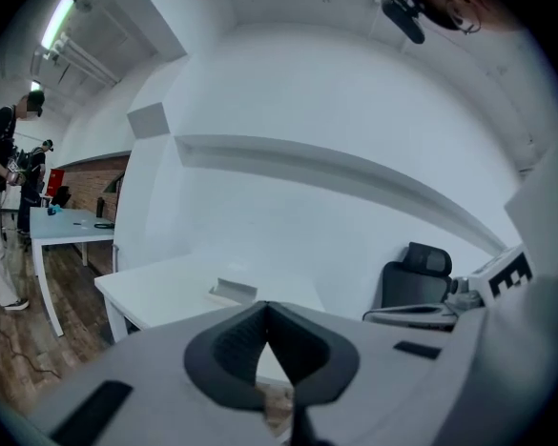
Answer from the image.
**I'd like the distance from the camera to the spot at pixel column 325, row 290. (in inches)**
Roughly 31.3 in.

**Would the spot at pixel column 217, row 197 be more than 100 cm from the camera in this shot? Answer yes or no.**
No.

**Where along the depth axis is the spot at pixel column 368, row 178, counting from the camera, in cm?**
It's about 80.7 cm away.

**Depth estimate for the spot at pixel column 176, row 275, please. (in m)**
Somewhere near 0.509 m.

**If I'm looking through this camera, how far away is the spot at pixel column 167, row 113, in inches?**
23.8 in or so.

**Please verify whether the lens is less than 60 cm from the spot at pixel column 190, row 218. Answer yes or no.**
No.

